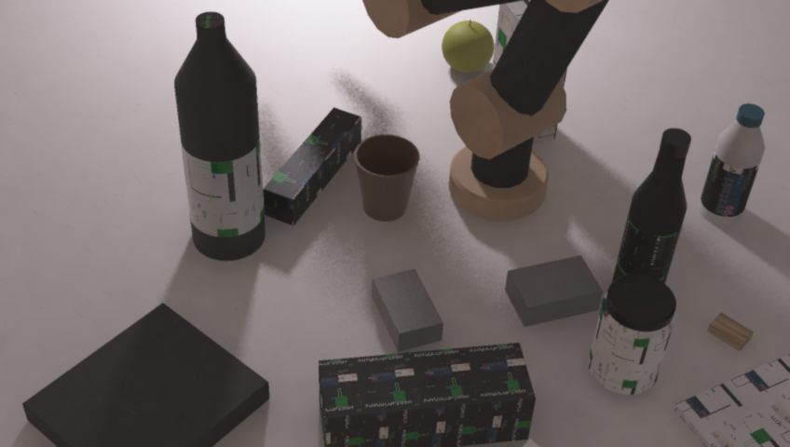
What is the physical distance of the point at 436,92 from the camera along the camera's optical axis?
1.626 meters

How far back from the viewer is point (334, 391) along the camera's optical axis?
1.154 meters

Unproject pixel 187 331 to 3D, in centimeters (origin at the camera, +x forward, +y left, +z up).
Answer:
(125.7, 22.5, -11.7)

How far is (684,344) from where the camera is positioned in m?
1.308

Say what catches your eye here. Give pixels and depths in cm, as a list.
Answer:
- block (406, 310): 128.8 cm

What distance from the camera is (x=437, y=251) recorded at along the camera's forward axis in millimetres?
1400

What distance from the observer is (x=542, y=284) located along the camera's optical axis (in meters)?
1.320

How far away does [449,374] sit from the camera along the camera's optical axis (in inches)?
46.25

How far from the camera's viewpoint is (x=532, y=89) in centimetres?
130.3

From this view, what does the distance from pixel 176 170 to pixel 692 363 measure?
68.1 centimetres

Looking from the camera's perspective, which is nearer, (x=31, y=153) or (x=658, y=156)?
(x=658, y=156)

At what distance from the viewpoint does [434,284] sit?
1.361 m

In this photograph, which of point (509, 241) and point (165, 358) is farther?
point (509, 241)

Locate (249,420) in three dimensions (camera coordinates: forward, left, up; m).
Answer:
(1.211, 0.152, -0.206)

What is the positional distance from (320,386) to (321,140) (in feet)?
1.324

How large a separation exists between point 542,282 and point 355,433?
30.3 cm

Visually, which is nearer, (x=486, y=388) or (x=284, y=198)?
(x=486, y=388)

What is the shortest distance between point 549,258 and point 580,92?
13.34 inches
